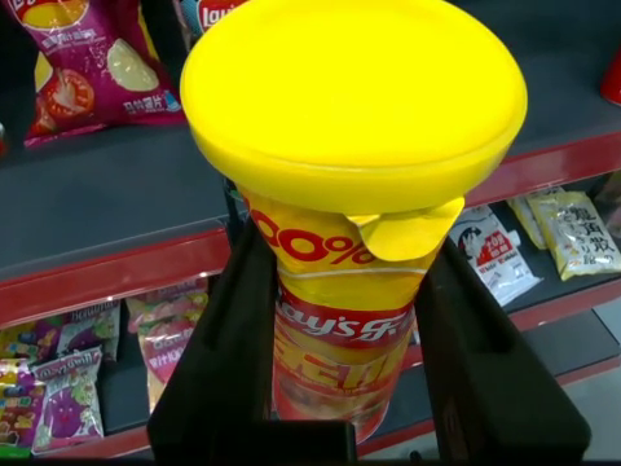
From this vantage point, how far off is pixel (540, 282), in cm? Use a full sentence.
Relative to the camera, pixel (540, 282) sits at a depth of 77 centimeters.
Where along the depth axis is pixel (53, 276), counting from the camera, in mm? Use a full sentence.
Pixel (53, 276) has a depth from the camera of 326 millimeters.
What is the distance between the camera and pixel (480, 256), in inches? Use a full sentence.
Pixel (480, 256) is at a depth of 30 inches.
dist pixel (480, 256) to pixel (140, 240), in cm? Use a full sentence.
The real-world distance between pixel (480, 256) and pixel (140, 240) is approximately 62 centimeters.
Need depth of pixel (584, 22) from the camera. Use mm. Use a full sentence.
Looking through the camera, pixel (584, 22) is about 533 millimeters away.
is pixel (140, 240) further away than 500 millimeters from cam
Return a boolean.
False
